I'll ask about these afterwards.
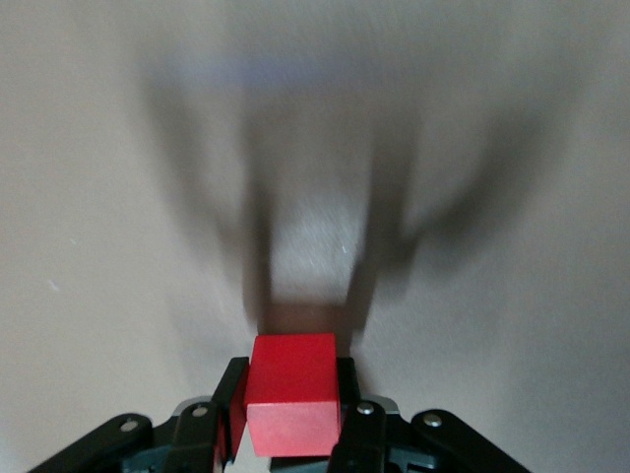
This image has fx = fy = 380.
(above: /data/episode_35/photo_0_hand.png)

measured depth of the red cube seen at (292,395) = 14 cm
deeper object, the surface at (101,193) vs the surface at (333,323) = the surface at (333,323)
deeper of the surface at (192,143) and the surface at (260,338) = the surface at (260,338)
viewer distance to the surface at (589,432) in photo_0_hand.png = 19 cm
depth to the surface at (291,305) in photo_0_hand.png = 16 cm
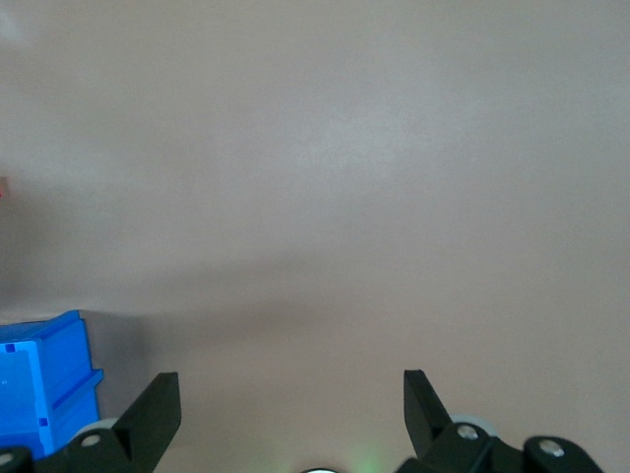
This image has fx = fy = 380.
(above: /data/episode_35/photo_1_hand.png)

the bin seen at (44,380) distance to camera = 56 cm
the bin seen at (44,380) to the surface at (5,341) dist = 8 cm
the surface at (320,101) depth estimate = 65 cm
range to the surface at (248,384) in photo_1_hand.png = 71 cm
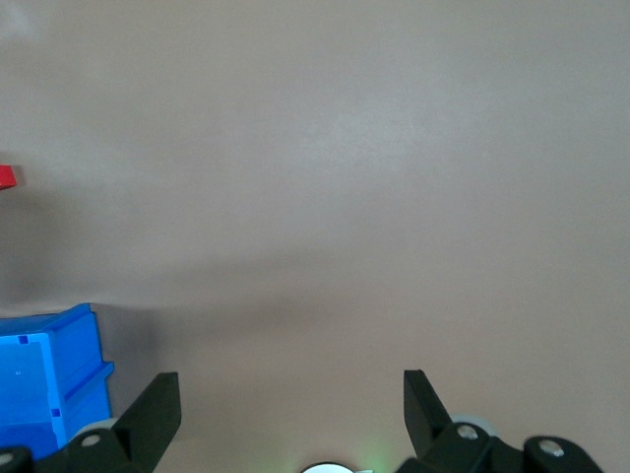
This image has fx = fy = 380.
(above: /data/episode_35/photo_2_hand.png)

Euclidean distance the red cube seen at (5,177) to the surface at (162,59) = 34 cm
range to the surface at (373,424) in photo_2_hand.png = 73 cm
